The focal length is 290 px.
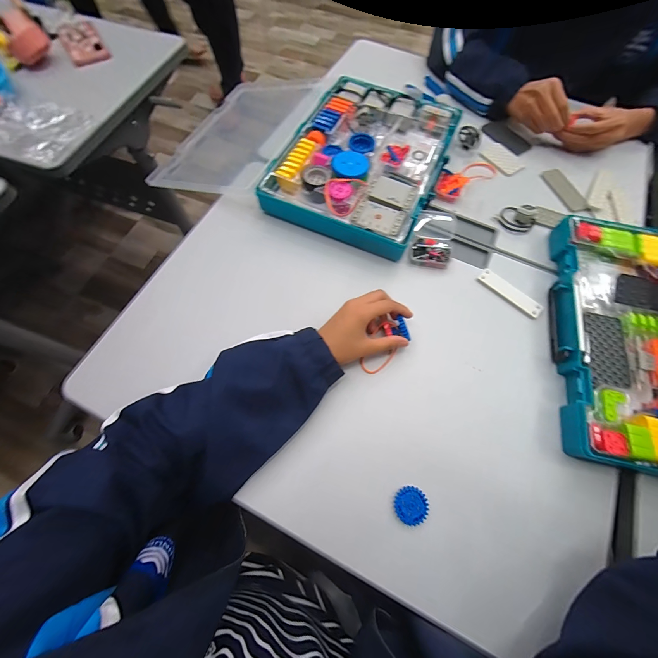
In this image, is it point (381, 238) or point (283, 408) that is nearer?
point (283, 408)

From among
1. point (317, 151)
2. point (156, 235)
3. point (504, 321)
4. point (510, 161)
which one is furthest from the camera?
point (156, 235)

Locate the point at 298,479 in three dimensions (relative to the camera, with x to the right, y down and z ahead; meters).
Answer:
(-0.038, 0.186, 0.356)

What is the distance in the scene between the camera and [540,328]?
419mm

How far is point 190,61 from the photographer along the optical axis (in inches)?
65.07

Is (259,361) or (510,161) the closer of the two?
(259,361)

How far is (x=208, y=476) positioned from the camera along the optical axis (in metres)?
0.319

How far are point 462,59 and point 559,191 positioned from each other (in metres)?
0.349

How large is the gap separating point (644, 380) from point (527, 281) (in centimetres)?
18.7

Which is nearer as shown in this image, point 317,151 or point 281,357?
point 281,357

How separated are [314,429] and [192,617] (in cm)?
20.9

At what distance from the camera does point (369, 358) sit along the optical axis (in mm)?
403

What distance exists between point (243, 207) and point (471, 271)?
391 mm

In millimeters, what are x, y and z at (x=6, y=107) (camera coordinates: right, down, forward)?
(-596, -409, 531)

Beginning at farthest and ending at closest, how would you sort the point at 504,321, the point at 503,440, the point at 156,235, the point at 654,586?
the point at 156,235 → the point at 504,321 → the point at 503,440 → the point at 654,586

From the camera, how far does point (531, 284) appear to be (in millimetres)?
451

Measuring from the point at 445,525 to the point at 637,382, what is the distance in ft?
0.996

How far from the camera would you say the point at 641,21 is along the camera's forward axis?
22.96 inches

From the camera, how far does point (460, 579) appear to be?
30.5 centimetres

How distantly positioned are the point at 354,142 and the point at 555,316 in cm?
43.3

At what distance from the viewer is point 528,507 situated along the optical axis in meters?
0.336

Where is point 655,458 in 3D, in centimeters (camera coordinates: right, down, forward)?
(36.8, 14.6, 32.4)

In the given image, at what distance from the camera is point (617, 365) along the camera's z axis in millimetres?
367
